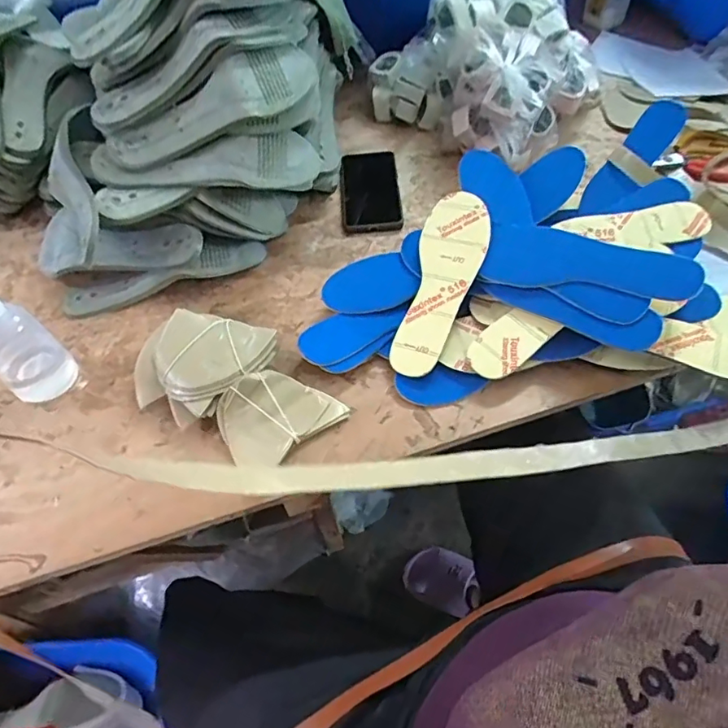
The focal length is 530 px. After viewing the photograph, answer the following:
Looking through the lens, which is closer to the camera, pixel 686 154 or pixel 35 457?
pixel 35 457

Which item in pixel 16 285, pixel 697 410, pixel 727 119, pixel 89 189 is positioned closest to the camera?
pixel 89 189

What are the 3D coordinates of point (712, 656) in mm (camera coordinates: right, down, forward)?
(150, 126, 215)

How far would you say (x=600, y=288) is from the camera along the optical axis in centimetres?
51.5

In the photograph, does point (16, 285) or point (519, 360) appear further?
point (16, 285)

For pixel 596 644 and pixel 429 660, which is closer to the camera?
pixel 596 644

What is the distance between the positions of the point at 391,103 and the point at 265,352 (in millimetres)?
513

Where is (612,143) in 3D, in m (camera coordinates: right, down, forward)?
(0.364, -0.320, 0.777)

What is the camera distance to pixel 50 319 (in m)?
0.623

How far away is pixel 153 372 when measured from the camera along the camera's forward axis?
1.739 ft

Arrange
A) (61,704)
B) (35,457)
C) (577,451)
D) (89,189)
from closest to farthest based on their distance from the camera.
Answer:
1. (577,451)
2. (35,457)
3. (89,189)
4. (61,704)

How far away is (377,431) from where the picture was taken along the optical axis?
510 mm

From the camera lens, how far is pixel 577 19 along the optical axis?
97.1cm

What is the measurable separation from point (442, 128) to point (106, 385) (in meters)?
0.576

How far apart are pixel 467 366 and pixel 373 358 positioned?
10.0 cm

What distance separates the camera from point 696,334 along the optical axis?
50.8 cm

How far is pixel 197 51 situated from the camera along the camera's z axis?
0.562 m

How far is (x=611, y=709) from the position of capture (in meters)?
0.207

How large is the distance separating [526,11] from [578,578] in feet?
2.346

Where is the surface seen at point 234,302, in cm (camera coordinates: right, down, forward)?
(-15.3, -7.1, 63.4)

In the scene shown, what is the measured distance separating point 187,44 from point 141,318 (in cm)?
29.2

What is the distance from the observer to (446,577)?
1.075 metres

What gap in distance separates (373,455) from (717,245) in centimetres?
47.8
